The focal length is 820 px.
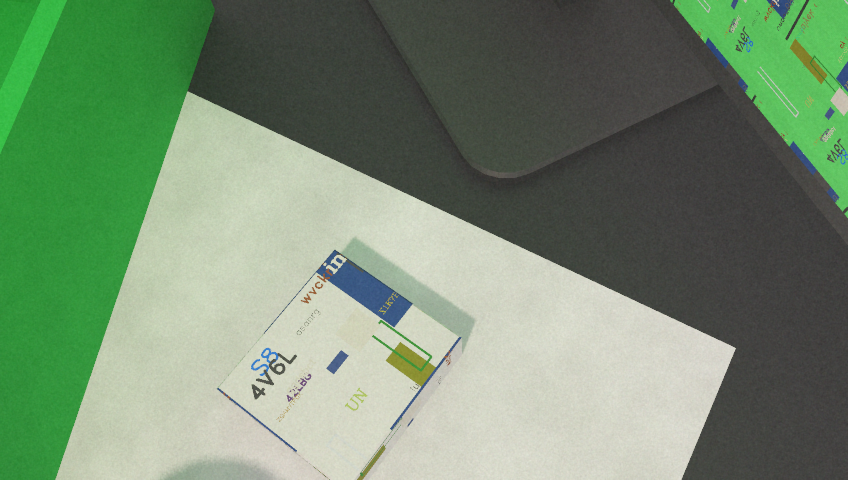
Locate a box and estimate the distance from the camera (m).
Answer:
(343,370), 0.356 m

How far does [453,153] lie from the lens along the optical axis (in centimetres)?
43.2

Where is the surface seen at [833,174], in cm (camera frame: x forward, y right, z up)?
(28.3, 14.2, 2.3)

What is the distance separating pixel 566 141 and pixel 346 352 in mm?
159

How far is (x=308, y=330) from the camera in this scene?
1.197 ft

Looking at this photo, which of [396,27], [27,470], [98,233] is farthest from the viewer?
[396,27]

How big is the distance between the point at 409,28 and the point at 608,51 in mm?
110

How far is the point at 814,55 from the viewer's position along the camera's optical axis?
265mm

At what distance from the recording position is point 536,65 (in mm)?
440

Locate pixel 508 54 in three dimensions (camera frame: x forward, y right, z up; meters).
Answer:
(0.444, 0.046, 0.101)

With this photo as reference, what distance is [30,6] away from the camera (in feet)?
1.591

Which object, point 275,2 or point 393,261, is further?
point 275,2

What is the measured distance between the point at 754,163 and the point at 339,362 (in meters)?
0.235

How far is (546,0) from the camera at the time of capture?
1.504 feet

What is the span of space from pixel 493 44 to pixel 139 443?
10.71 inches

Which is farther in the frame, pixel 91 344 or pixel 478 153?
pixel 478 153

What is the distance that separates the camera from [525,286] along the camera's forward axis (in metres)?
0.398

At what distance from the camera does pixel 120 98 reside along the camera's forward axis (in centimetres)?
38.5
